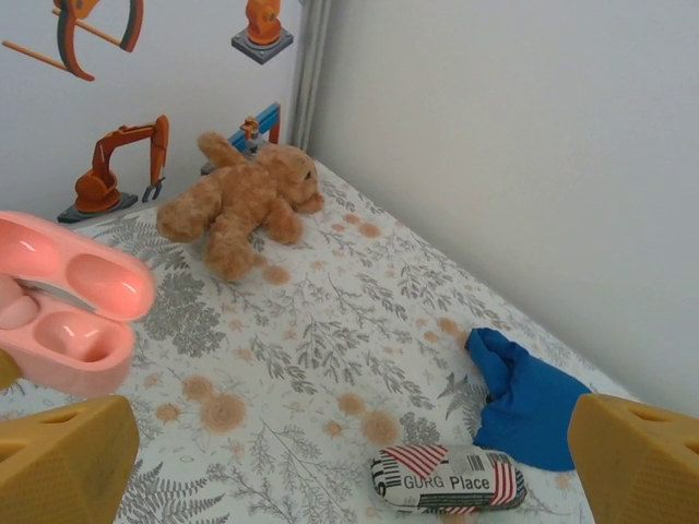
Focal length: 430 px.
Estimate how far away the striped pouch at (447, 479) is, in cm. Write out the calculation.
Physical size ≈ 16.1 cm
Endpoints: (371, 479), (524, 479)
Apparent size = 524 − 371 = 153 px
Depth = focal length × physical size ÷ apparent size = 430 × 16.1 ÷ 153 = 45.2 cm
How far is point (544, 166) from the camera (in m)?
0.61
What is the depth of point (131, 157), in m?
0.70
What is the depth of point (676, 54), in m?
0.47
